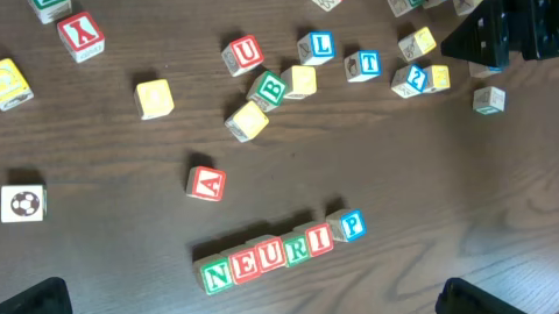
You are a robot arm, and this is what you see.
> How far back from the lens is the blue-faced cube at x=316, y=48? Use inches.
Approx. 17.1 in
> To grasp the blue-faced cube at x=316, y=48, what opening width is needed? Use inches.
Approx. 1.6 in
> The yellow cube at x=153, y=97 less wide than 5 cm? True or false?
True
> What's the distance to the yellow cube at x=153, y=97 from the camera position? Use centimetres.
Approx. 36.4 cm
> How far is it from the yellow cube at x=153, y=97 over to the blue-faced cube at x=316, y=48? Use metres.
Approx. 0.196 m
